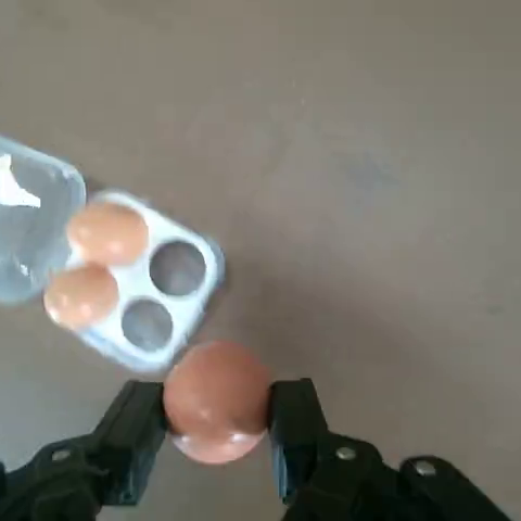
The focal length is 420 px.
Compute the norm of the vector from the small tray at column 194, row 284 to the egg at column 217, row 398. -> 0.190 meters
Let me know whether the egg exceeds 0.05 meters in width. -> nope
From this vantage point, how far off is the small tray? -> 0.309 meters
